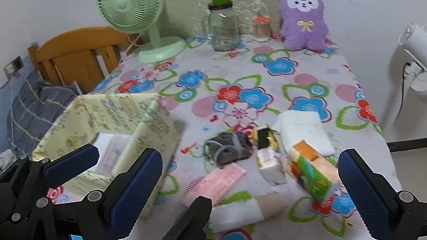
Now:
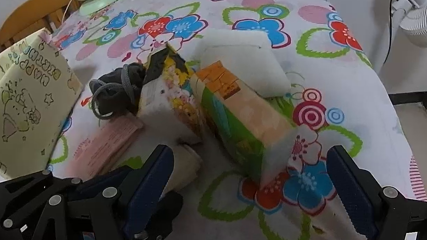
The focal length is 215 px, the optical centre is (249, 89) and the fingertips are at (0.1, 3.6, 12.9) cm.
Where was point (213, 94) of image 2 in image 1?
[305, 159]
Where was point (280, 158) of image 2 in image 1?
[332, 189]
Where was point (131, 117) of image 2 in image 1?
[235, 166]
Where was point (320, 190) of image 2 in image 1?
[350, 205]
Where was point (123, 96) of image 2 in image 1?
[234, 153]
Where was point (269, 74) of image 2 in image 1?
[323, 143]
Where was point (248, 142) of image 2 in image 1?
[323, 181]
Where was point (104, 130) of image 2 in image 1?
[217, 174]
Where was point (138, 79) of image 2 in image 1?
[245, 143]
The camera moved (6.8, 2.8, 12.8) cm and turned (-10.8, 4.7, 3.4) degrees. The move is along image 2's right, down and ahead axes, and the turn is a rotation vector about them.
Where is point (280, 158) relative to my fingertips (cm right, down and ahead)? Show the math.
Match in image 1: (332, 189)
Lens distortion: too large to triangulate
Depth ≈ 11.3 cm
Right of the camera ≈ 1.7 cm
Down from the camera ≈ 3.8 cm
Offset = (right, down, depth) − fingertips = (1.7, 3.8, 11.3) − (0.1, 3.6, 12.9) = (1.6, 0.2, -1.6) cm
If I closed now, would that point be between the fingertips? yes
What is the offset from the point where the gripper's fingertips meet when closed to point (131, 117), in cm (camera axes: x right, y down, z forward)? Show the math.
Match in image 1: (235, 166)
Lens distortion: too large to triangulate
Depth ≈ 17.0 cm
Right of the camera ≈ -10.6 cm
Down from the camera ≈ 2.5 cm
Offset = (right, down, depth) − fingertips = (-10.6, 2.5, 17.0) − (0.1, 3.6, 12.9) = (-10.7, -1.1, 4.1) cm
If I closed now, would that point be between the fingertips? no
